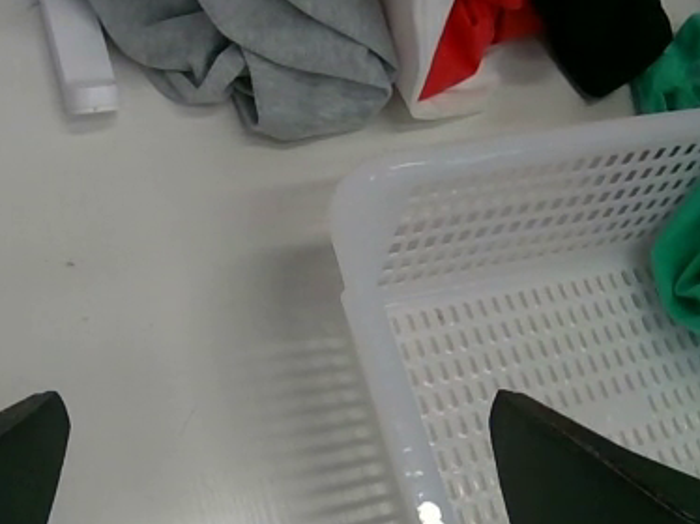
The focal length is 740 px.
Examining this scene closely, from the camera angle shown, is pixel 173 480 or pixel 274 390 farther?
pixel 274 390

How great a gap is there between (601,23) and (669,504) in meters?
0.482

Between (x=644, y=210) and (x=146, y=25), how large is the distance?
31.3 cm

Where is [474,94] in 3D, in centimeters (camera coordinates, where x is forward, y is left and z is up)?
(49.7, -8.0, 10.8)

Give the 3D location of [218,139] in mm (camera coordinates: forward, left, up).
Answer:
(444, 80, 73)

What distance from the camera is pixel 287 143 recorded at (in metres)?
0.456

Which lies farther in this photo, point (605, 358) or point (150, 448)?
point (605, 358)

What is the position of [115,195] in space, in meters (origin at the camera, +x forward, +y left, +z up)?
(0.410, 0.133, 0.038)

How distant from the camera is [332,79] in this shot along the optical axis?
44.7cm

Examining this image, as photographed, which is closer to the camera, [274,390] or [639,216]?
[274,390]

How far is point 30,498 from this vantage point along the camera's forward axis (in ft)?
0.406

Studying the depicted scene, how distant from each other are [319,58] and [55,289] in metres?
0.197

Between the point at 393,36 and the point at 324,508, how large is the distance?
27.3 centimetres

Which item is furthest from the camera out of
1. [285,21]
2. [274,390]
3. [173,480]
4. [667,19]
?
[667,19]

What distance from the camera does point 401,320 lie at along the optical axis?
41.8cm

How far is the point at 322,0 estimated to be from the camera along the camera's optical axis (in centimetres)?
41.7

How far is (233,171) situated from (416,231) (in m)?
0.124

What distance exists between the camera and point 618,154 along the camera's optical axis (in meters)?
0.400

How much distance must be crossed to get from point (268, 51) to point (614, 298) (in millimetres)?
256

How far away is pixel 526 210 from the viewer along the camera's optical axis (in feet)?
1.352

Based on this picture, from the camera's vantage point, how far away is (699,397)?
452mm

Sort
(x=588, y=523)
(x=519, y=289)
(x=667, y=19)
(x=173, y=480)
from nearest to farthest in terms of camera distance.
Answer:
(x=588, y=523)
(x=173, y=480)
(x=519, y=289)
(x=667, y=19)

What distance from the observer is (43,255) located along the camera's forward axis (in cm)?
38.3
